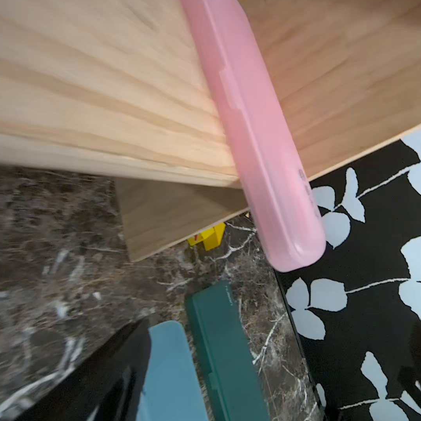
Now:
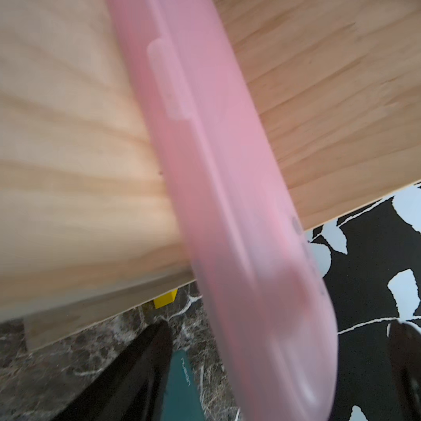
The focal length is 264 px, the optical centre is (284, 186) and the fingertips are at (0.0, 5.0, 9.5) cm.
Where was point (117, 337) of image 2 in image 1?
[181, 264]
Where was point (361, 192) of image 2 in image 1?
[345, 151]
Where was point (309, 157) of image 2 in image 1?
[312, 128]
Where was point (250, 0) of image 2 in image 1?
[274, 17]
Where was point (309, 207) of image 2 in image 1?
[311, 162]
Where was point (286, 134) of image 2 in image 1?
[297, 113]
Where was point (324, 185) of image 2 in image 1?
[321, 147]
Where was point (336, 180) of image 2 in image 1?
[329, 143]
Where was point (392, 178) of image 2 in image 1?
[366, 141]
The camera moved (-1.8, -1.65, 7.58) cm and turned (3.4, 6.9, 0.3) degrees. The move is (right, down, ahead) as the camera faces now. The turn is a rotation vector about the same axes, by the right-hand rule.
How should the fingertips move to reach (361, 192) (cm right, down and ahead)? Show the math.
In image 1: (345, 151)
Lens distortion: small
With the camera's turn undone = (345, 151) rotated by (-3.4, -6.9, -0.3) degrees = (312, 167)
Shift in x = 312 − 361 = -49 px
Pixels from centre = 312 − 284 = 28 px
Depth = (focal length × move right − pixels from centre × move ahead) ÷ shift = (264 × (-1.8) − 28 × 7.58) ÷ (-49) = (-475.2 − 212.24) ÷ (-49) = -687.44 ÷ (-49) = 14.0 cm
Right of the camera = (x − centre x) × depth ÷ focal length = (361 − 284) × 14.0 ÷ 264 = 4.1 cm
Down from the camera = (y − centre y) × depth ÷ focal length = (192 − 186) × 14.0 ÷ 264 = 0.3 cm
From the fingertips = (right, down, depth) − fingertips = (4.1, 0.3, 14.0) − (0.0, 5.0, 9.5) = (4.1, -4.7, 4.5) cm
Between the fingers? no
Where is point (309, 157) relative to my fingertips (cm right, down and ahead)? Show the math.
In image 1: (312, 128)
Lens distortion: small
With the camera's turn undone = (312, 128) rotated by (-3.4, -6.9, -0.3) degrees = (280, 144)
Shift in x = 280 − 309 = -29 px
Pixels from centre = 280 − 284 = -4 px
Depth = (focal length × move right − pixels from centre × move ahead) ÷ shift = (264 × (-1.8) − (-4) × 7.58) ÷ (-29) = (-475.2 − (-30.32)) ÷ (-29) = -444.88 ÷ (-29) = 15.3 cm
Right of the camera = (x − centre x) × depth ÷ focal length = (309 − 284) × 15.3 ÷ 264 = 1.4 cm
Down from the camera = (y − centre y) × depth ÷ focal length = (157 − 186) × 15.3 ÷ 264 = -1.7 cm
From the fingertips = (right, down, depth) − fingertips = (1.4, -1.7, 15.3) − (0.0, 5.0, 9.5) = (1.4, -6.7, 5.8) cm
Between the fingers? no
